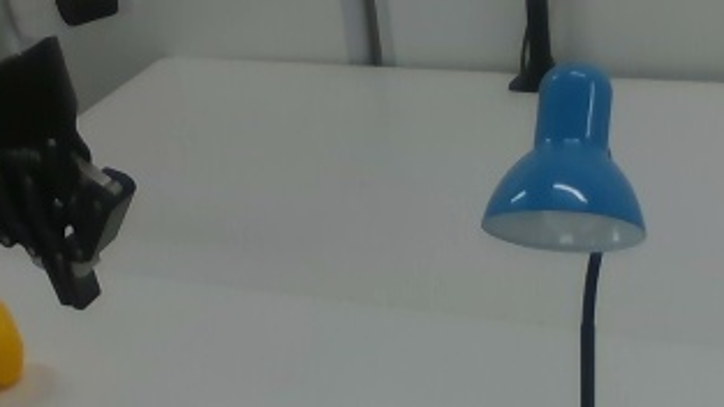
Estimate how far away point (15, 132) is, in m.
0.78
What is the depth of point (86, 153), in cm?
81.2
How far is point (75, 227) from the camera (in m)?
0.86
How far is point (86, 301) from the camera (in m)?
0.88
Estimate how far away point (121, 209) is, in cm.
83.1
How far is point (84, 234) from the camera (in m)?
0.83
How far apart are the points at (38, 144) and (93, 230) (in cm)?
5.9
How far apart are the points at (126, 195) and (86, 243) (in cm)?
4.0
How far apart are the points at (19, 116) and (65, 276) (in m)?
0.12
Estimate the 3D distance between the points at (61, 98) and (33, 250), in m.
0.11
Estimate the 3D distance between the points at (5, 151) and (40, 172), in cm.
3.3
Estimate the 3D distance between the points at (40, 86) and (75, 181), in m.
0.06
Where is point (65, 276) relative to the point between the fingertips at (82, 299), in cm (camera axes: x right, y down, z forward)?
-0.5, -1.3, -2.6
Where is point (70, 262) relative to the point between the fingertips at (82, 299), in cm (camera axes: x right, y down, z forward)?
0.1, -2.1, -3.9
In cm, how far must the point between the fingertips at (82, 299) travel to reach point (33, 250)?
4.8
